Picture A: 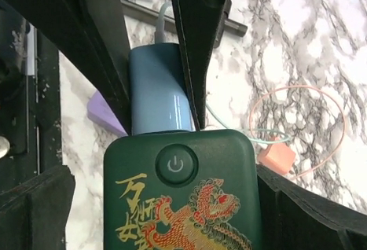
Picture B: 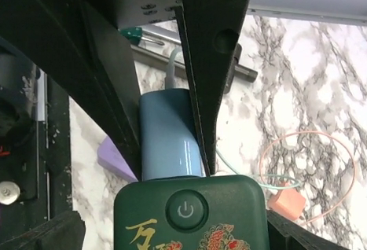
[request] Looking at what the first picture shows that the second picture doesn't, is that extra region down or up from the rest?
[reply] down
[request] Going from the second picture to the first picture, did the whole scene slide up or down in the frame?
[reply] up
